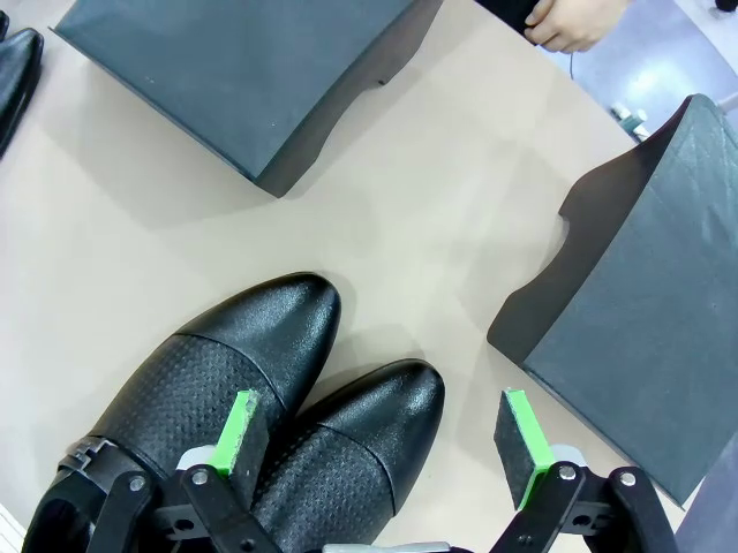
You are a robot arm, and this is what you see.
Input: At what distance from the camera does the surface at [397, 86] appear? Measure in centimeters.
Output: 28.9 centimetres
Input: In this picture, how far from the camera is the surface at [574, 476]? Measure in centimeters.
Output: 8.6 centimetres
Input: What depth does the camera see the surface at [678, 304] at? Measure in centimeters.
Output: 21.7 centimetres
Input: Tell me the distance between the surface at [706, 269] and the surface at [317, 289]. Measure in centimeters.
Output: 25.6 centimetres
Input: How far back from the lens is the surface at [706, 269]? Measure in centimeters.
Output: 21.7 centimetres
Input: Estimate the distance from the camera to the surface at [213, 263]. Measure in centimeters.
Output: 25.1 centimetres
Input: how far between the surface at [678, 304] and the surface at [213, 263]
Measure in centimeters.
Output: 30.0 centimetres
